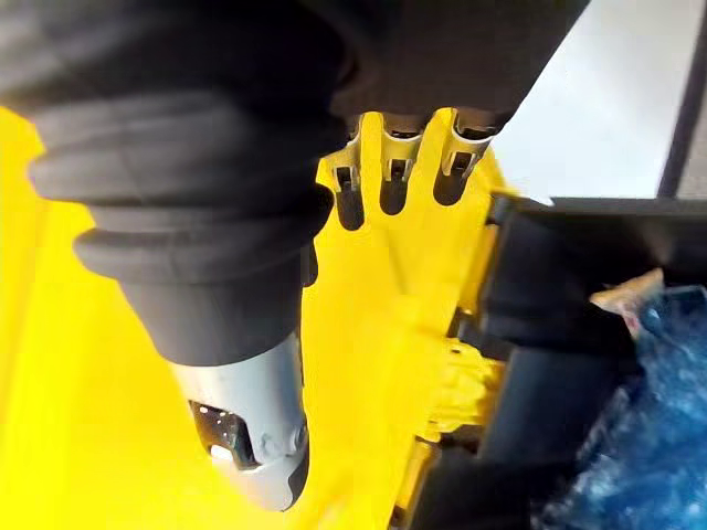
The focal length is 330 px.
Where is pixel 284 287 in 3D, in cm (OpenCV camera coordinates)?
(-1.2, 0.2, 6.7)

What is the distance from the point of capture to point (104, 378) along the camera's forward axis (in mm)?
186

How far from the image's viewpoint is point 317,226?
67 mm

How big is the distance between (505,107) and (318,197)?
69mm

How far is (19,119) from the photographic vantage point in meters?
0.166

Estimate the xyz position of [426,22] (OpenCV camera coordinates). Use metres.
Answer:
(0.016, -0.049, 0.064)

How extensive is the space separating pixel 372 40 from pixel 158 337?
70 mm

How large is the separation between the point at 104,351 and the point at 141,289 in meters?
0.166

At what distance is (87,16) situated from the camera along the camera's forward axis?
0.046 metres

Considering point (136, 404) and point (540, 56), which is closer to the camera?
point (540, 56)

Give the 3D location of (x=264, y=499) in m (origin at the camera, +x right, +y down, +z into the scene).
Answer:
(-0.019, 0.054, 0.081)

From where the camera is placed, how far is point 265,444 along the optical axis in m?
0.074

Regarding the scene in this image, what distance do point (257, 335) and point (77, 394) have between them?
0.183 m

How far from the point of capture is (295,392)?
0.077 metres

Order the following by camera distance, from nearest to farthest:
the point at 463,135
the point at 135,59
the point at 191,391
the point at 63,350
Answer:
the point at 135,59 < the point at 191,391 < the point at 463,135 < the point at 63,350

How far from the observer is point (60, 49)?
4.8 cm

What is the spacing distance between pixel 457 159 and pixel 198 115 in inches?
4.86

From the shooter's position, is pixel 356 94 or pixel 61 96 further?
pixel 356 94

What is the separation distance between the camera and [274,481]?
0.078 meters

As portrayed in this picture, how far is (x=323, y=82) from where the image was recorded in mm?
58

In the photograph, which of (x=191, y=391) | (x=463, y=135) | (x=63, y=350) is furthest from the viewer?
(x=63, y=350)

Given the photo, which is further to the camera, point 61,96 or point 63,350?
point 63,350

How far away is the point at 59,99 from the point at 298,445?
0.267 feet
